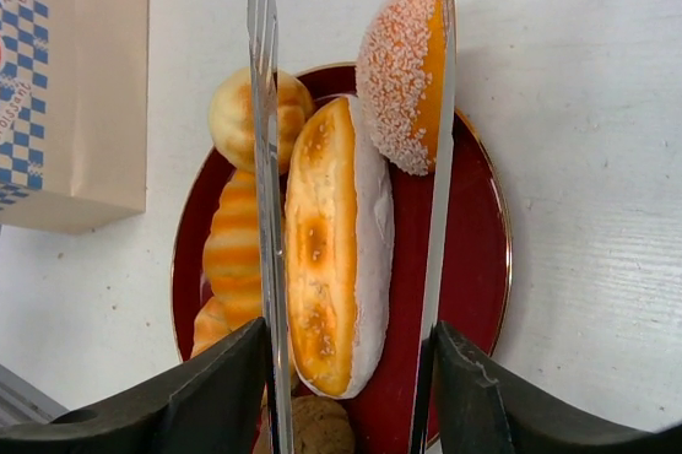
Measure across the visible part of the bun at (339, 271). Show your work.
True span ≈ 20.4 cm
Opposite edges: (339, 97), (339, 398)
Apparent span = 398 - 97 = 301 px
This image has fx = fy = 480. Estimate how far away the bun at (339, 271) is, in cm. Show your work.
Depth = focal length * true span / apparent span = 480 * 20.4 / 301 = 32.5 cm
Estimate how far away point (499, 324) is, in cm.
27.2
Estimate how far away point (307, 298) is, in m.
0.320
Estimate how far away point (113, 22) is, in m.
0.496
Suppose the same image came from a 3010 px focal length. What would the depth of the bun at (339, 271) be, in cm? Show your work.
Depth = focal length * true span / apparent span = 3010 * 20.4 / 301 = 204.0 cm
